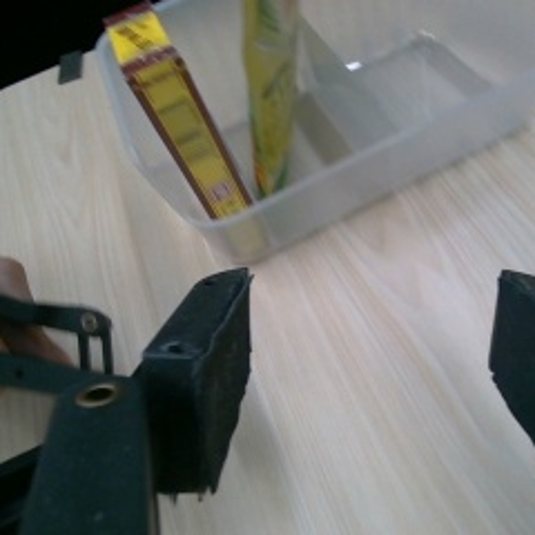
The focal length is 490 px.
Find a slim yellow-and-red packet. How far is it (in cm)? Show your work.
Pixel: (174, 110)
Opposite edges: (155, 124), (200, 101)
Span in pixels = √((200 - 155)² + (124 - 101)²) = 51 px
Real span ≈ 2.2 cm
Depth = focal length · real span / span in pixels = 490 · 2.2 / 51 = 21.1 cm
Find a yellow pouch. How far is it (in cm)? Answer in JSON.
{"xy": [270, 90], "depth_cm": 22.0}
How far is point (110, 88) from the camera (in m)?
0.26
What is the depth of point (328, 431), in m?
0.23
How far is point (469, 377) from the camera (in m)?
0.23
